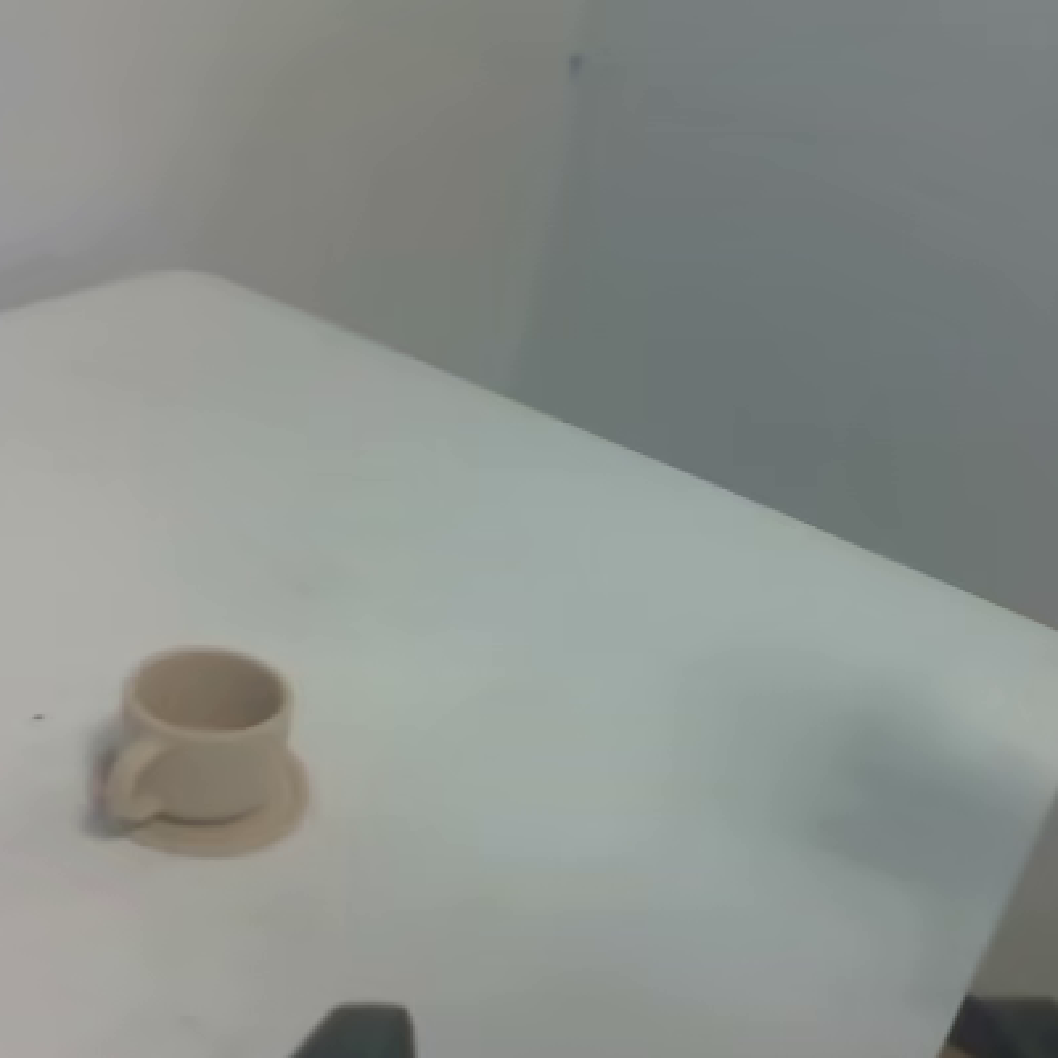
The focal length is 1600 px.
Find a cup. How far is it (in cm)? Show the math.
Location: (204, 760)
Endpoints: (196, 826), (208, 649)
Size in the image = sqrt((208 - 196)^2 + (826 - 649)^2) = 177 px
Physical size: about 5.7 cm
Distance = focal length * physical size / size in the image = 1600 * 5.7 / 177 = 51.5 cm
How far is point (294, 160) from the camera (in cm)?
93.7
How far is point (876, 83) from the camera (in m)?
1.08
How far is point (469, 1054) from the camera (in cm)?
45.9
